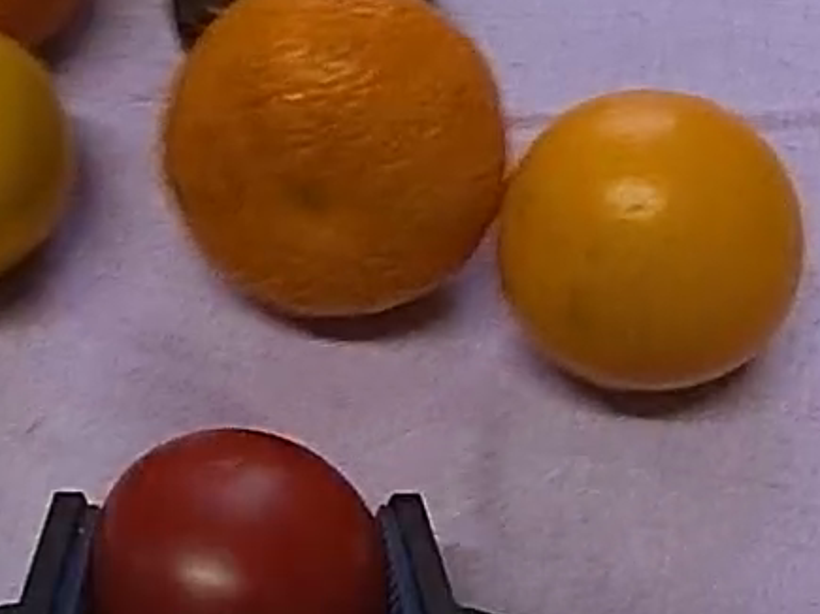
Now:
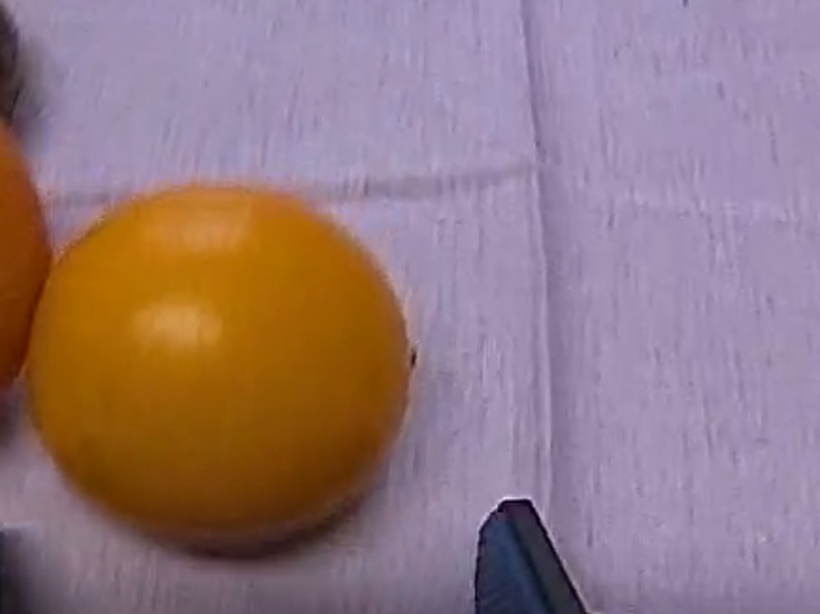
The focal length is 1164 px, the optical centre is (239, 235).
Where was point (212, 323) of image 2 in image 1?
[663, 196]
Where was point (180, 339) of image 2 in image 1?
[643, 208]
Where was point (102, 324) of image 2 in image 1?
[576, 198]
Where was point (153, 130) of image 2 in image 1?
[550, 69]
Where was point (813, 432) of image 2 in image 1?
out of view
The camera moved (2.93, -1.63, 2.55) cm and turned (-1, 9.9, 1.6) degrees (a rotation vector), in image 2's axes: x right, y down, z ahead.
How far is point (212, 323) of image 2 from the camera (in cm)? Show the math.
Same point in image 1: (663, 196)
Lens distortion: too large to triangulate
Estimated depth ≈ 10.6 cm
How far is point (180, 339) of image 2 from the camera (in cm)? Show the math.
Same point in image 1: (643, 208)
Lens distortion: too large to triangulate
Estimated depth ≈ 10.5 cm
